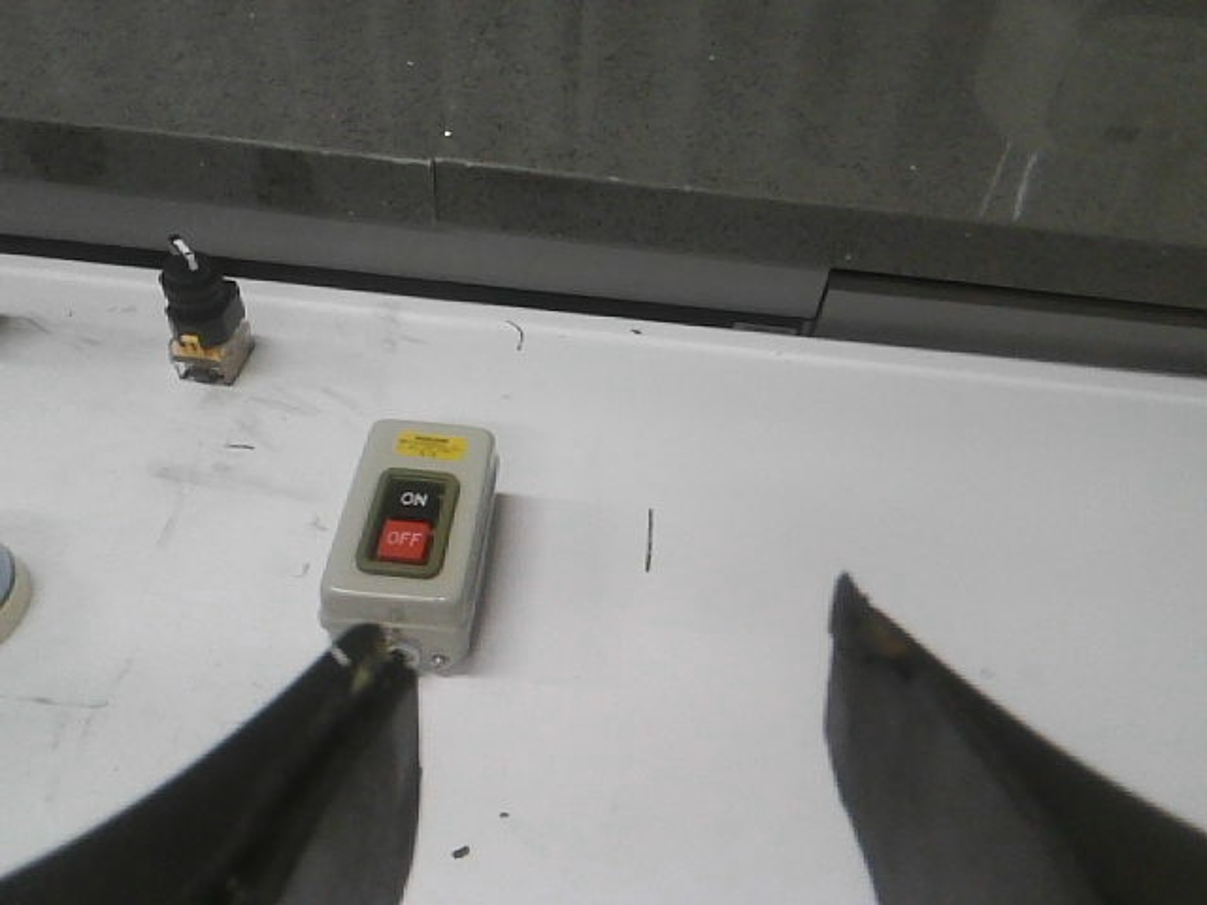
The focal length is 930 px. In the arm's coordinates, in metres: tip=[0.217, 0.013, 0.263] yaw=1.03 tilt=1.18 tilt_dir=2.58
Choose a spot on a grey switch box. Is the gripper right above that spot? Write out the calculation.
Grey switch box: pixel (412, 543)
Going straight down, the gripper lands: below the image
Offset right in the image ≈ -0.069 m
Offset up in the image ≈ 0.172 m
Image right, in the arm's axes = (cos(yaw), sin(yaw)) = (cos(1.03), sin(1.03)) = (0.515, 0.857)
Image up, in the arm's axes = (-sin(yaw), cos(yaw)) = (-0.857, 0.515)
Move = offset right × image right + offset up × image up = -0.069 × (0.515, 0.857) + 0.172 × (-0.857, 0.515) = (-0.183, 0.029) m
New position = tip + move = (0.217, 0.013) + (-0.183, 0.029) = (0.034, 0.042) m
Length of the move = √((-0.183)² + 0.029²) = 0.185 m
Lined up (within 0.02 m)? 0.185 ≥ 0.02, so no
